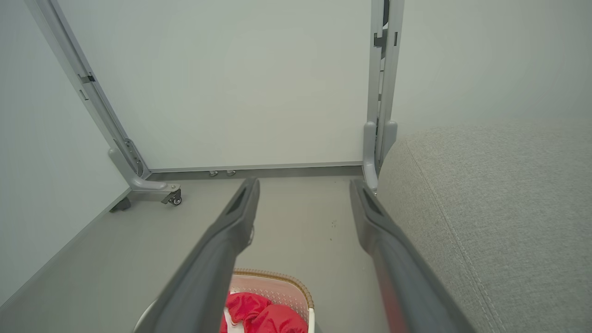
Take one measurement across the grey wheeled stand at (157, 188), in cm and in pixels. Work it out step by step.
Real size ≈ 28.4 cm
Endpoints: (114, 163), (181, 202)
Size in the image = √((181 − 114)² + (202 − 163)²) = 78 px
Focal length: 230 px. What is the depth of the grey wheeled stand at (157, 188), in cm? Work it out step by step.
Distance = focal length × real size ÷ size in the image = 230 × 28.4 ÷ 78 = 83.7 cm
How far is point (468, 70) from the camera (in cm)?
64.3
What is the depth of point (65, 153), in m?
0.677
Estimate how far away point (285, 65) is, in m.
0.707
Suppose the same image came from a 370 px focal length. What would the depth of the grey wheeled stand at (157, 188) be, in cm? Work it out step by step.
Distance = focal length × real size ÷ size in the image = 370 × 28.4 ÷ 78 = 134.7 cm
